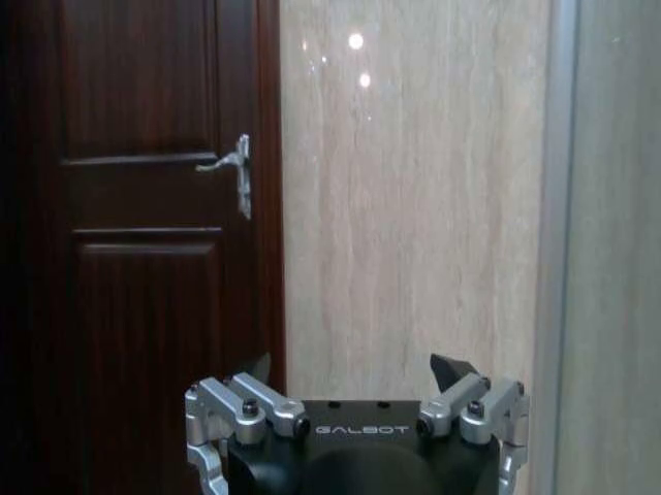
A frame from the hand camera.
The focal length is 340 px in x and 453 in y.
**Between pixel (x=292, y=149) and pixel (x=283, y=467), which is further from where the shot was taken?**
pixel (x=292, y=149)

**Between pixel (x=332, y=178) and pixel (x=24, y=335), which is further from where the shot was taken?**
pixel (x=24, y=335)

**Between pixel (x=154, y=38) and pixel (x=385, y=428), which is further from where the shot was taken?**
pixel (x=154, y=38)

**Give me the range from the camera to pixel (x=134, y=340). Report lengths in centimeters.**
~87.5 centimetres

